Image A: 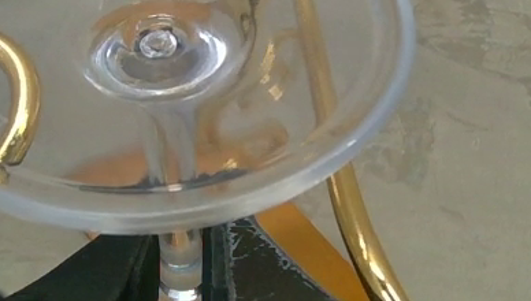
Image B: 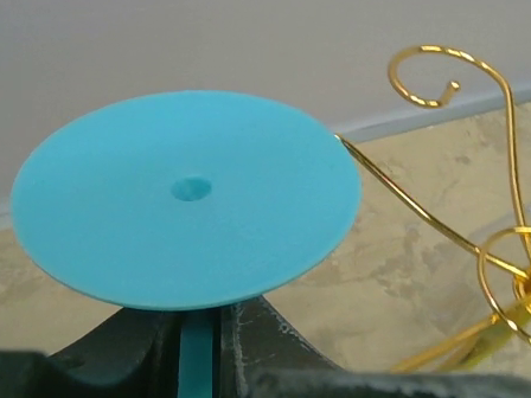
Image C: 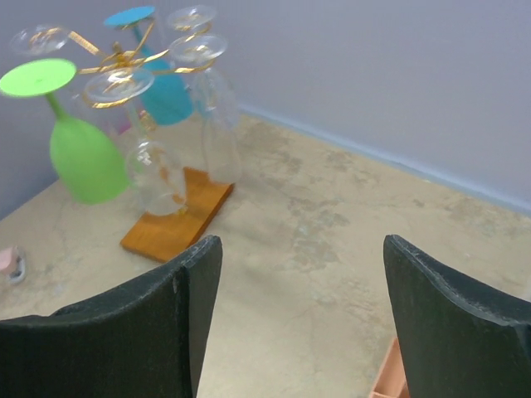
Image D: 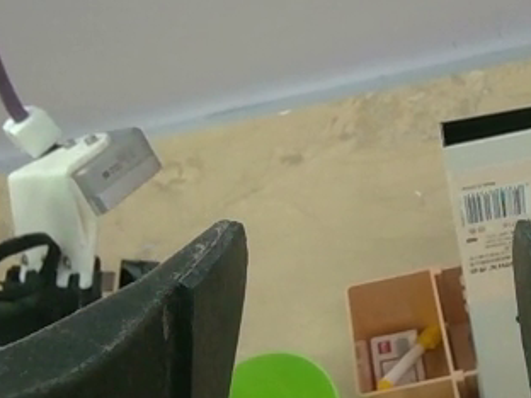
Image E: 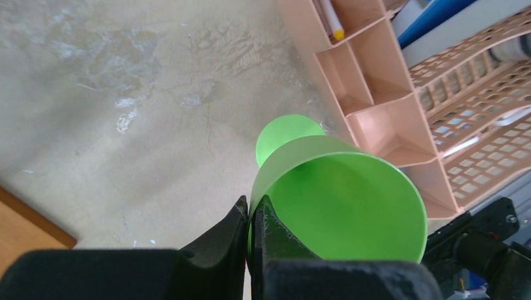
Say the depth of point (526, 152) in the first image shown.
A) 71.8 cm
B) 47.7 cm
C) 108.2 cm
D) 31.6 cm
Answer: B
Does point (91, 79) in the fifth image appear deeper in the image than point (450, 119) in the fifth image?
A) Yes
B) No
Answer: B
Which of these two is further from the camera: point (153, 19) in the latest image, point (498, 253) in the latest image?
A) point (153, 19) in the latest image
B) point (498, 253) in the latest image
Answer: B
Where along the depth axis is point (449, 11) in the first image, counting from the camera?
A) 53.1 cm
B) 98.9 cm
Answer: A
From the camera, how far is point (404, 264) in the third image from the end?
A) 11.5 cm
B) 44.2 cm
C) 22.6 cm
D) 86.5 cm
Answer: A
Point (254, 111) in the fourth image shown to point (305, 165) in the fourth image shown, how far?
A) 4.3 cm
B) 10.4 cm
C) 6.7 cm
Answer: B
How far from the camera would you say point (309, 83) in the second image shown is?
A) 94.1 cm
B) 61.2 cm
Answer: B
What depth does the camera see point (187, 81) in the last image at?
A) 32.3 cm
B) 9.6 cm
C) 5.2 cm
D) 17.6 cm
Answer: A
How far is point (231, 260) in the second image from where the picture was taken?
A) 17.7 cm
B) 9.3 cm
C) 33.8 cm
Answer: B
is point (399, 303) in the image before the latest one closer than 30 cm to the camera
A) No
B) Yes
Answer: A
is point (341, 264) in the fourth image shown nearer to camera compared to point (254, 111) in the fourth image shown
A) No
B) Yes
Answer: B
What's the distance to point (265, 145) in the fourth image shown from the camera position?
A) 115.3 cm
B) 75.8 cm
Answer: B
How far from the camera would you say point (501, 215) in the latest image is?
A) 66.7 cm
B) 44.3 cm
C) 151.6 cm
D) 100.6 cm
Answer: B
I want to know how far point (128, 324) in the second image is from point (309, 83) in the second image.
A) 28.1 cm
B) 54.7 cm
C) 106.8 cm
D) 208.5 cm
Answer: B
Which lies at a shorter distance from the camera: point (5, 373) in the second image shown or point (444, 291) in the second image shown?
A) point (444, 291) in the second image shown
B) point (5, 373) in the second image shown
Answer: B
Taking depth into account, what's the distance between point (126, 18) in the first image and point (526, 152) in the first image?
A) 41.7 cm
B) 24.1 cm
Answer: A
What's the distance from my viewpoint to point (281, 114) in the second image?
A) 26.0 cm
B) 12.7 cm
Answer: B
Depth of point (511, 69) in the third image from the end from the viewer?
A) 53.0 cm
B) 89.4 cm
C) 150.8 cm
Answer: A
